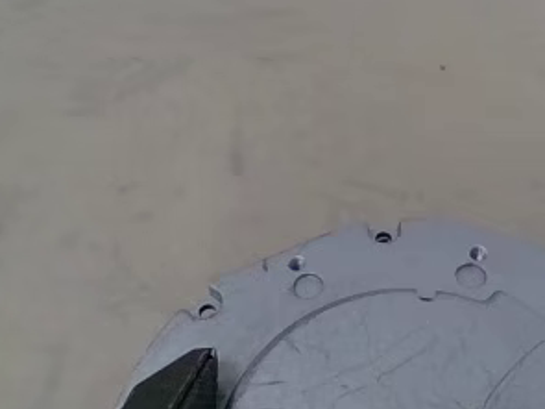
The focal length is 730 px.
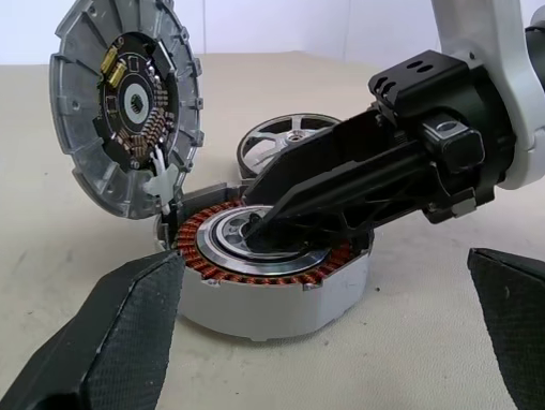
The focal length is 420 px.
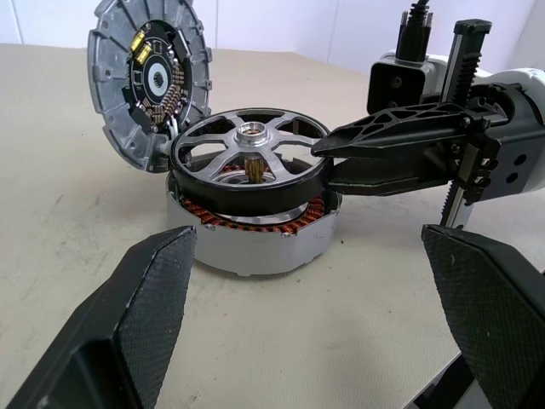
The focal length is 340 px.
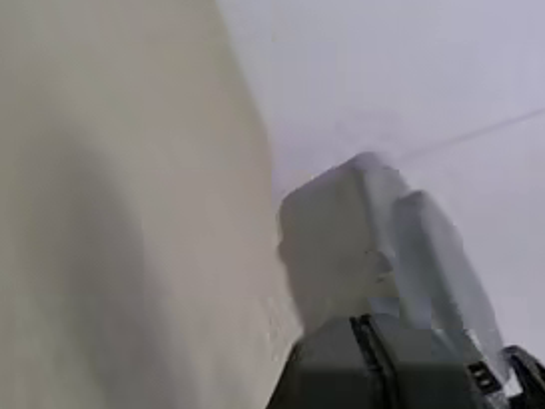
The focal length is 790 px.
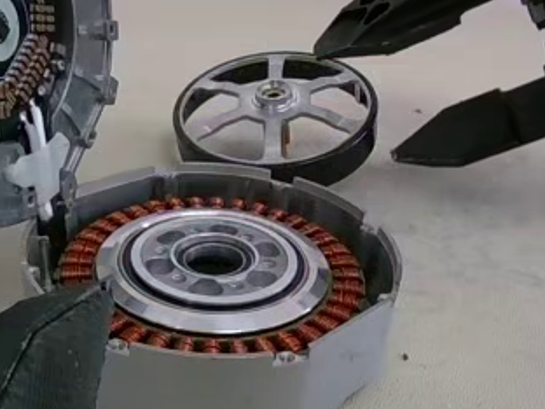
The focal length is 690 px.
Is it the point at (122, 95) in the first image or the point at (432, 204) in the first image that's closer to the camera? The point at (432, 204) in the first image.
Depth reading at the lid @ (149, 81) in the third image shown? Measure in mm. Around 163 mm.
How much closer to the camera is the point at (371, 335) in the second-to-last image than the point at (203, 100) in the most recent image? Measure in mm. 219 mm.
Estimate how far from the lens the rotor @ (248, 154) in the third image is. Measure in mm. Around 168 mm.
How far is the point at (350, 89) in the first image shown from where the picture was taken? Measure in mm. Around 207 mm.
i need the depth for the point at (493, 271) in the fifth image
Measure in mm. Around 237 mm.
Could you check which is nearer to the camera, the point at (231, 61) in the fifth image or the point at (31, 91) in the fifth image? The point at (31, 91) in the fifth image.
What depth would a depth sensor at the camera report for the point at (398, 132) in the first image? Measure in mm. Around 194 mm.
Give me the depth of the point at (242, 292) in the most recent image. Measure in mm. Around 175 mm.
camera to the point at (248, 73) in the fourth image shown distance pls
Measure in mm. Around 810 mm.
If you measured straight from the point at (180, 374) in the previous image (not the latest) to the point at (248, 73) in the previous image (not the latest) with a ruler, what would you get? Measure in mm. Around 539 mm.
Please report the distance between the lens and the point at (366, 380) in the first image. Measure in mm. Around 97 mm.
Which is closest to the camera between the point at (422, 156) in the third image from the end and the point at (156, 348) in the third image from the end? The point at (156, 348) in the third image from the end.
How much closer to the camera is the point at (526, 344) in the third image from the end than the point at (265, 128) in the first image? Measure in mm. 139 mm.
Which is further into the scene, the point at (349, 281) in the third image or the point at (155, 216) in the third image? The point at (155, 216) in the third image.
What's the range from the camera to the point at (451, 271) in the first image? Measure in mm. Around 110 mm.
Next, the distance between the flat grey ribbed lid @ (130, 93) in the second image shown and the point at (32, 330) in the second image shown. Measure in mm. Around 101 mm.
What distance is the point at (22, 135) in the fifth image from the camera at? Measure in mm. Around 176 mm.
